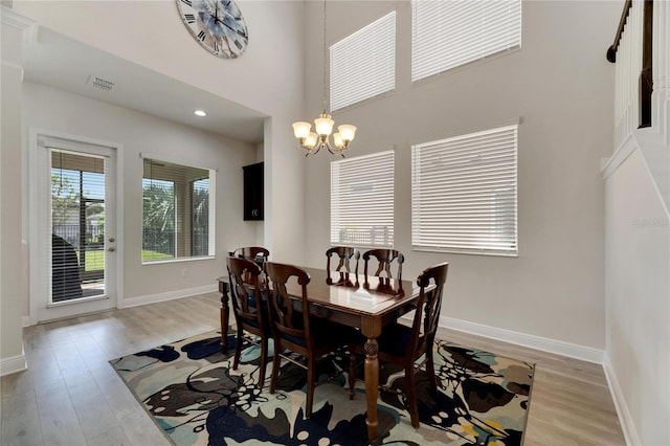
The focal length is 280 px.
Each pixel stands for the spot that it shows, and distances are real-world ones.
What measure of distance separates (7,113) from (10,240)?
1048 millimetres

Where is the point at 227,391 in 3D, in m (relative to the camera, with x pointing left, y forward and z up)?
(0.80, 2.11, -1.26)

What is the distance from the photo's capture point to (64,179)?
3758mm

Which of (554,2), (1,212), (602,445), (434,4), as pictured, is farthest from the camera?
(434,4)

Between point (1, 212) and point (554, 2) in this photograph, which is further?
point (554, 2)

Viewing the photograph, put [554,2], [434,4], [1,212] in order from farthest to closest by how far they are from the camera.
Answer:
[434,4] > [554,2] > [1,212]

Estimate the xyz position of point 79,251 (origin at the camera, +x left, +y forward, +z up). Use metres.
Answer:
(3.52, 3.87, -0.40)

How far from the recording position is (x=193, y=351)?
9.05 ft

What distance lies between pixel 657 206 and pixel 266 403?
2425 mm

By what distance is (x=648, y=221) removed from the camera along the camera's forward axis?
141 cm

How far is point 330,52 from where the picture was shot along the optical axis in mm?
4621

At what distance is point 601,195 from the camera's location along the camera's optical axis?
251 cm

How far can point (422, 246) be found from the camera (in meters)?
3.57

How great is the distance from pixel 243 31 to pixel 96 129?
8.13 feet

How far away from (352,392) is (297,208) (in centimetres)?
320

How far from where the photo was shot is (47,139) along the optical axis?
359 centimetres

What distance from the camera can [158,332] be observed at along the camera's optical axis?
10.7 feet

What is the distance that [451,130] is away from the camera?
130 inches

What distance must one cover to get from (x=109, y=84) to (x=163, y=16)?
1.08 m

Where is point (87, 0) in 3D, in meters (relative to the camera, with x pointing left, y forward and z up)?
(2.37, 2.70, 2.13)

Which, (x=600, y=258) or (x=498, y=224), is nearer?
(x=600, y=258)

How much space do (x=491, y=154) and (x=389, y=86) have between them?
5.59 feet

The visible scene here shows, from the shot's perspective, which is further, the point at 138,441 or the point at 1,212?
the point at 1,212
